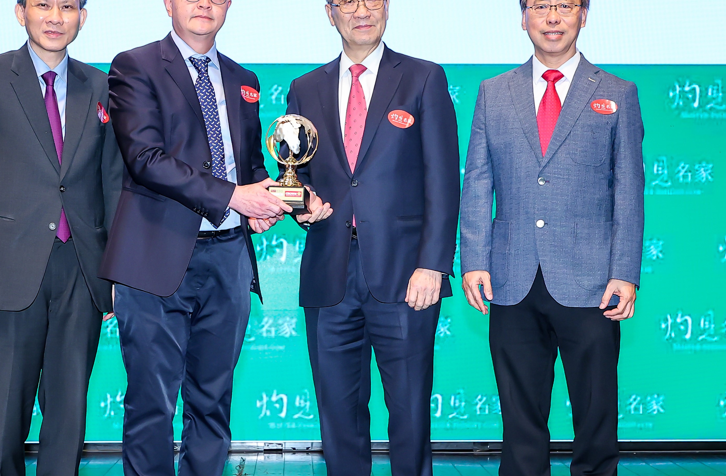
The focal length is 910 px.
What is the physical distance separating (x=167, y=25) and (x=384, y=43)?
141 cm

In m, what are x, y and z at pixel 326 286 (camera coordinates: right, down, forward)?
(-0.10, 0.14, 2.63)

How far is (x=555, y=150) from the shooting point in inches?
106

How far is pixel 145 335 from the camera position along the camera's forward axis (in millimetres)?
2611

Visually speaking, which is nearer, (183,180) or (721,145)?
(183,180)

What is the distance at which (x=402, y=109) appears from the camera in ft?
8.71

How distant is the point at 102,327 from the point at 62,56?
1796 millimetres

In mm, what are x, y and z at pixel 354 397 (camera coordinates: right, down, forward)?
(-23, 466, 2711)

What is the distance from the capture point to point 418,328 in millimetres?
2664

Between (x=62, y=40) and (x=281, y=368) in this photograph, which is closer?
(x=62, y=40)

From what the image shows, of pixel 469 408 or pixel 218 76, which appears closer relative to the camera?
pixel 218 76

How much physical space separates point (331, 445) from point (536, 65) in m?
1.32

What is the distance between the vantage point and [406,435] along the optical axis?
267 centimetres

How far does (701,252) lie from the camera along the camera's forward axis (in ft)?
14.1

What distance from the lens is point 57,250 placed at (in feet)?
8.66

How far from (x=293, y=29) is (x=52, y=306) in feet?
6.62

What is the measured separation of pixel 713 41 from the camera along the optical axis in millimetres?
4224

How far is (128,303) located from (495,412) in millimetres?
2218

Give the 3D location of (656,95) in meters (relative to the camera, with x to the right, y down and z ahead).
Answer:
(1.39, -0.68, 4.25)

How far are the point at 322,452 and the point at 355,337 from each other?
62.8 inches

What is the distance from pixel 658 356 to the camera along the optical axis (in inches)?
170
